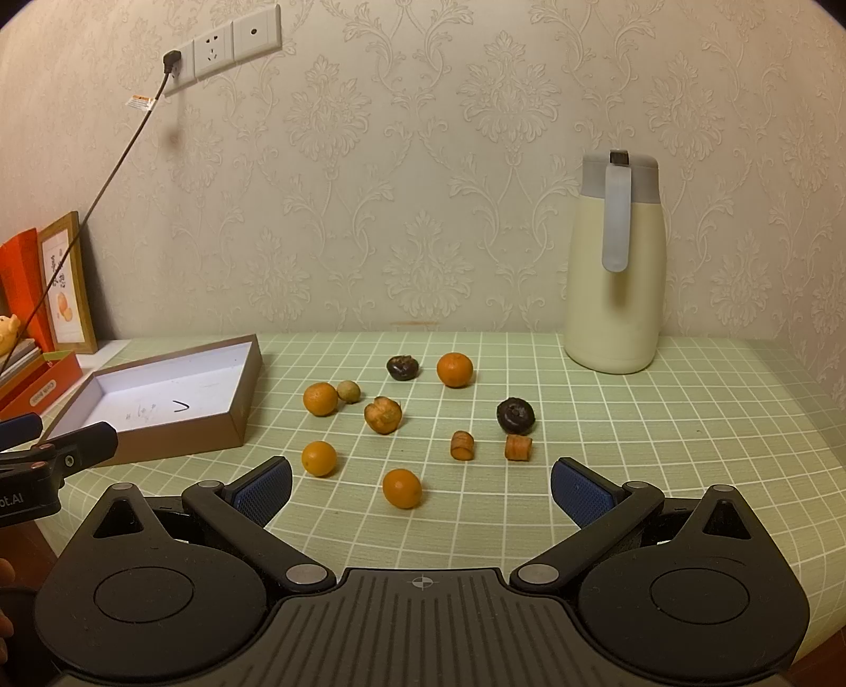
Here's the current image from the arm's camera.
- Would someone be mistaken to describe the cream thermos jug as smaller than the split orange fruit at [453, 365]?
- yes
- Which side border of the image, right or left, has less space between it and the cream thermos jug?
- right
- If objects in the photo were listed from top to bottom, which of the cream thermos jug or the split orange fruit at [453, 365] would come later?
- the split orange fruit
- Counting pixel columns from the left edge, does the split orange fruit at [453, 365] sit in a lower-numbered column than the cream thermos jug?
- yes
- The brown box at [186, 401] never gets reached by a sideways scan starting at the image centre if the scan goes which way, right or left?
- right
